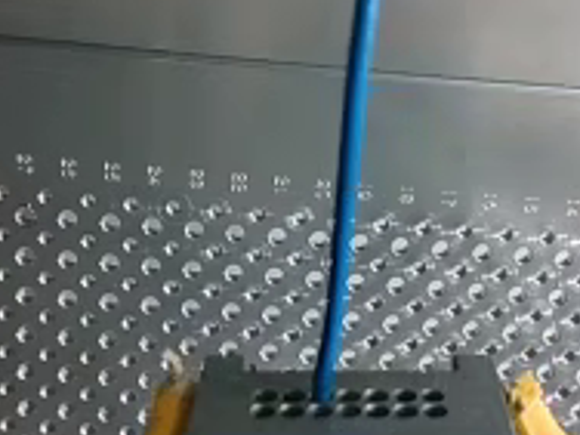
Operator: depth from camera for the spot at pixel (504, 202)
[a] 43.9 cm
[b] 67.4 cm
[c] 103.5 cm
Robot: a
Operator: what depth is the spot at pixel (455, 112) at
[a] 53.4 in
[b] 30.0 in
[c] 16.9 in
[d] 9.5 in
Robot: c
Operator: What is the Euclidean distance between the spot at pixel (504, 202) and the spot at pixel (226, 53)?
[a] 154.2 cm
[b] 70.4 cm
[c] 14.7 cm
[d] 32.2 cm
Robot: c
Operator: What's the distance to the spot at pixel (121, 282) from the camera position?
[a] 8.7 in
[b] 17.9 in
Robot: b
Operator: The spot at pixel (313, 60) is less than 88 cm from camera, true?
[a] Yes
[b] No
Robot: a
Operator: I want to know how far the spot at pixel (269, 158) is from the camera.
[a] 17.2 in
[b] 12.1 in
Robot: a
